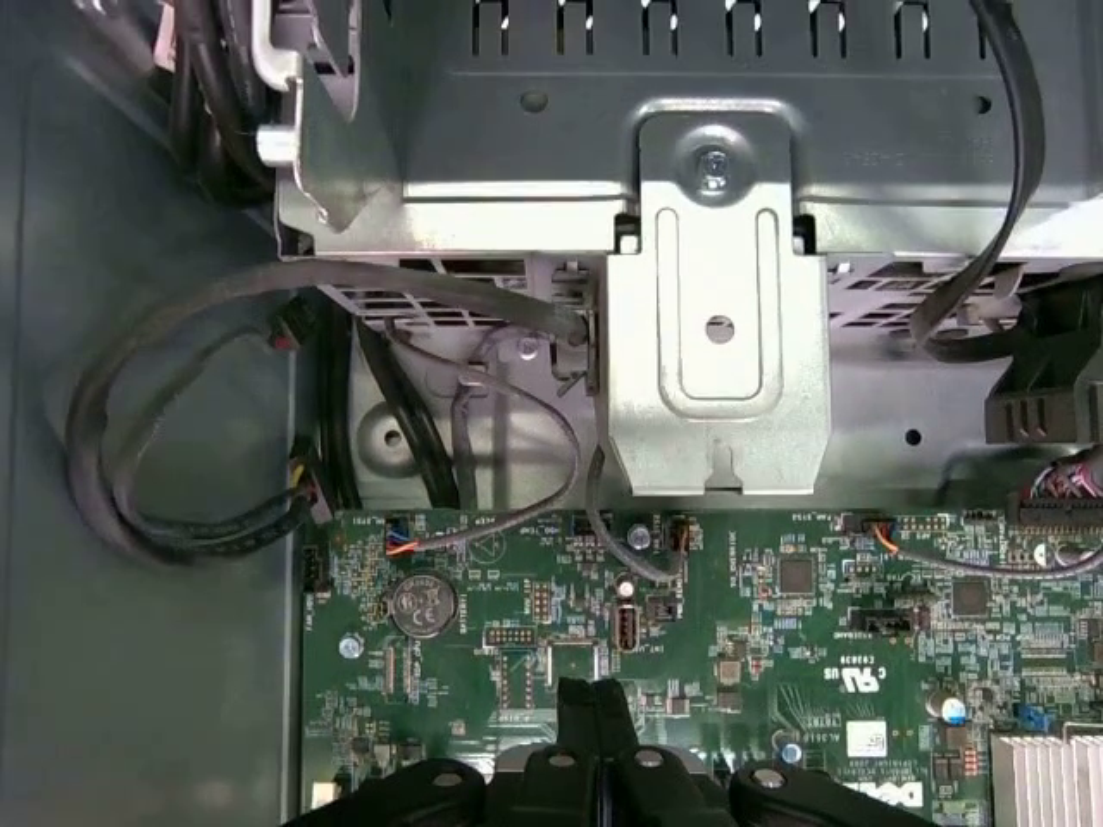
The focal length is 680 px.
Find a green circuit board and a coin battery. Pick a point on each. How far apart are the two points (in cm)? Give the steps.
Green circuit board: at (519, 571), depth ≈ 22.4 cm
Coin battery: at (417, 600), depth ≈ 21.8 cm
Gap in the image plane ≈ 3.3 cm
Depth gap = 22.4 - 21.8 = 0.6 cm
Straight-line distance = √(gap in the image plane² + depth gap²) = √(3.3² + 0.6²) = 3.4 cm
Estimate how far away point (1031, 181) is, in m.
0.13
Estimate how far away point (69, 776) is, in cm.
11.9
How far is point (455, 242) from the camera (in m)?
0.15
